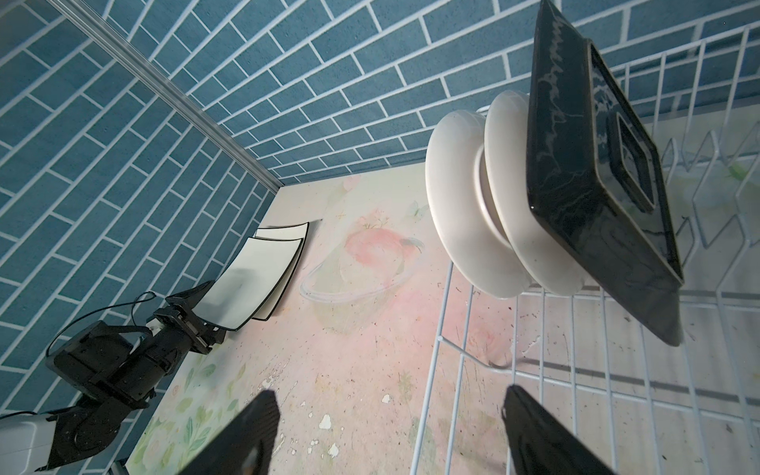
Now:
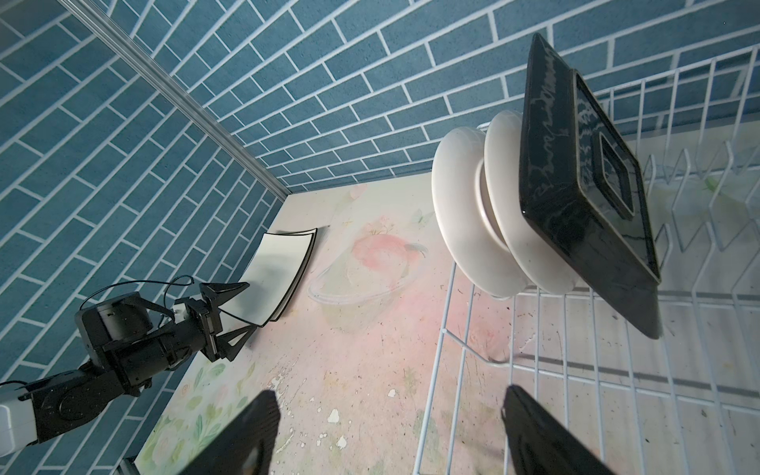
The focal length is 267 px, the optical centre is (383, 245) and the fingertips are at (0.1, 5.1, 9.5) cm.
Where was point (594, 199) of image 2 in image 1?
[612, 189]
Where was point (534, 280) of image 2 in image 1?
[538, 281]
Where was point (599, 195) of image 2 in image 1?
[617, 185]
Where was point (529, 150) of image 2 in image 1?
[537, 134]
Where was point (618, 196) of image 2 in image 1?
[637, 186]
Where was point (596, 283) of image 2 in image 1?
[608, 282]
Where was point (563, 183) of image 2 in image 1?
[578, 171]
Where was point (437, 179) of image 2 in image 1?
[431, 169]
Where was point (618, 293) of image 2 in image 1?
[632, 293]
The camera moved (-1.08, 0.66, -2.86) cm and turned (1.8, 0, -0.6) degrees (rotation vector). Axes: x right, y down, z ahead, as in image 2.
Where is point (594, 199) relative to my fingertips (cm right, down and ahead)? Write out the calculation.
Same point in image 1: (612, 189)
Lens distortion: small
Corrected for the turn = (612, 189) rotated by (-1.8, 0, 0.6) degrees = (611, 200)
Shift in x = 611 − 594 = 17 px
Pixels from centre = 611 − 383 = 228 px
Depth = (focal length × move right − pixels from centre × move ahead) ÷ shift = (267 × (-1.08) − 228 × (-2.86)) ÷ 17 = (-288.36 − (-652.08)) ÷ 17 = 363.72 ÷ 17 = 21.4 cm
Right of the camera ≈ 16.9 cm
Down from the camera ≈ -3.5 cm
Offset = (right, down, depth) − fingertips = (16.9, -3.5, 21.4) − (0.1, 5.1, 9.5) = (16.8, -8.6, 11.9) cm
Between the fingers? no
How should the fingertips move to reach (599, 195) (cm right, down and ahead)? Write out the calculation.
Same point in image 1: (617, 185)
Lens distortion: small
Corrected for the turn = (617, 185) rotated by (-1.8, 0, 0.6) degrees = (616, 196)
Shift in x = 616 − 599 = 17 px
Pixels from centre = 616 − 383 = 233 px
Depth = (focal length × move right − pixels from centre × move ahead) ÷ shift = (267 × (-1.08) − 233 × (-2.86)) ÷ 17 = (-288.36 − (-666.38)) ÷ 17 = 378.02 ÷ 17 = 22.2 cm
Right of the camera ≈ 17.9 cm
Down from the camera ≈ -3.9 cm
Offset = (right, down, depth) − fingertips = (17.9, -3.9, 22.2) − (0.1, 5.1, 9.5) = (17.8, -9.0, 12.7) cm
Between the fingers? no
